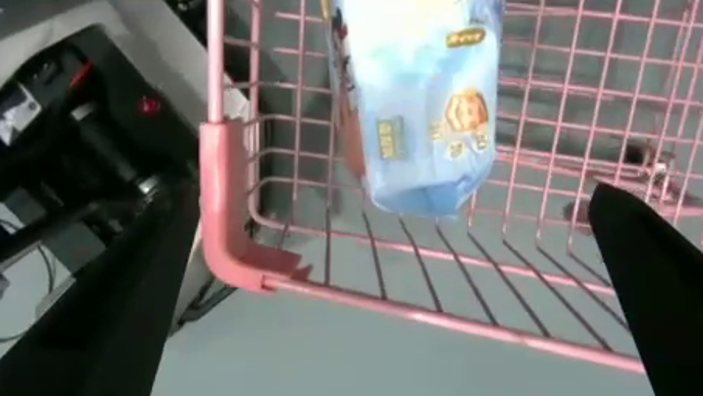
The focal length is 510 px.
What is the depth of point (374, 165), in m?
0.24
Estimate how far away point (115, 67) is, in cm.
75.1
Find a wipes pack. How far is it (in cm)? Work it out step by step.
Position in the image: (419, 72)
Opposite edges: (346, 78), (497, 78)
Size in the image = 497 - 346 = 151 px
Actual size ≈ 7.0 cm
Depth = focal length · actual size / size in the image = 510 · 7.0 / 151 = 23.6 cm
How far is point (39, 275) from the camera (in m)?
1.08
